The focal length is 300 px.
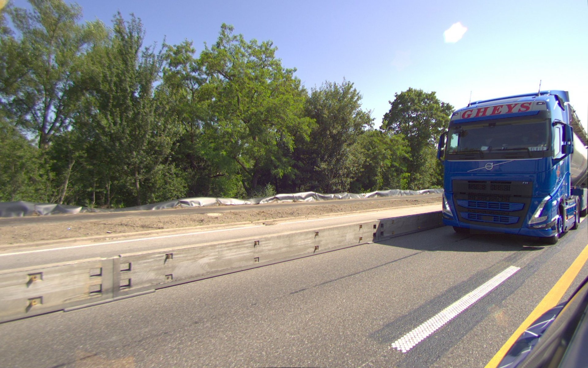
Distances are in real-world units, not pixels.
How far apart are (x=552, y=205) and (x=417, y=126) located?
86.9ft

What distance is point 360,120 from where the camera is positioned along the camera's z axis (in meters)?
22.1

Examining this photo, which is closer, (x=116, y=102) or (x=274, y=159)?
(x=116, y=102)

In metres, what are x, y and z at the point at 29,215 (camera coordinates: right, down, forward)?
(-9.26, 1.18, 10.81)

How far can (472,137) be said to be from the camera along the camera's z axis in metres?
9.72

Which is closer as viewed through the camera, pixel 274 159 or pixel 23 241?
pixel 23 241

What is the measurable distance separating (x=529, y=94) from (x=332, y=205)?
30.0 ft

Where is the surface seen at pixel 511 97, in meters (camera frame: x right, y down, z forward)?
(6.12, -2.22, 8.40)

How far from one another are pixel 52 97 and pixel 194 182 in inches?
853

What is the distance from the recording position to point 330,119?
65.3 feet

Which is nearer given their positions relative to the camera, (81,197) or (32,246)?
(32,246)

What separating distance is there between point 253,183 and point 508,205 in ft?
50.8

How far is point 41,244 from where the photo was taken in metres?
6.86

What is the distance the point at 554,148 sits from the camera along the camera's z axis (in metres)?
6.86

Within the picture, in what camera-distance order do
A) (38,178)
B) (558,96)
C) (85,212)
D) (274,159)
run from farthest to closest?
(274,159), (38,178), (85,212), (558,96)

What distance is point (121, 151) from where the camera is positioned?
52.0 feet

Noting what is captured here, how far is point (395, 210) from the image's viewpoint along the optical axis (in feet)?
49.9

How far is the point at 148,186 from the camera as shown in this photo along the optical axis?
15.6m

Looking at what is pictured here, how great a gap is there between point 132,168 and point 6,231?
8.07 metres

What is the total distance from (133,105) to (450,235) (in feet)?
47.9

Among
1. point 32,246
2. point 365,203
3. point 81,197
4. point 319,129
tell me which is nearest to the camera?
point 32,246

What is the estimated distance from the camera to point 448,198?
843 centimetres

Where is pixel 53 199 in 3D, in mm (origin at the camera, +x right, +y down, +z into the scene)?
(-9795, 762, 12565)
